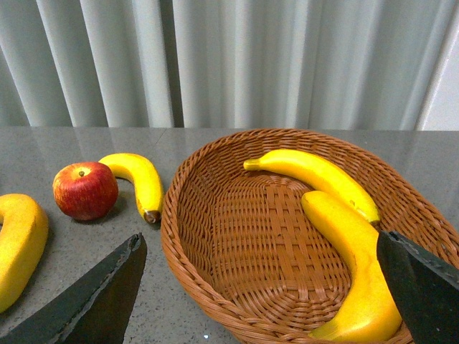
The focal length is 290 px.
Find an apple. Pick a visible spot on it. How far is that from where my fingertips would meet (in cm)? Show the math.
Where the fingertips would meet: at (252, 239), depth: about 10.0 cm
Apple: at (84, 186), depth: about 32.7 cm
Forward = object depth - fingertip depth = 32.7 - 10.0 = 22.7 cm
Right of the fingertips: about -17.5 cm
Down from the fingertips: about -1.0 cm
Total distance = sqrt(forward^2 + right^2 + down^2) = sqrt(22.7^2 + (-17.5)^2 + (-1.0)^2) = 28.7 cm
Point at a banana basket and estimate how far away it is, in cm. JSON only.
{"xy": [244, 251], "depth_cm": 29.4}
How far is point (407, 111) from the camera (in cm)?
61.7
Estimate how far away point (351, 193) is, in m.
0.323
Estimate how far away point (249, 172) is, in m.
0.424
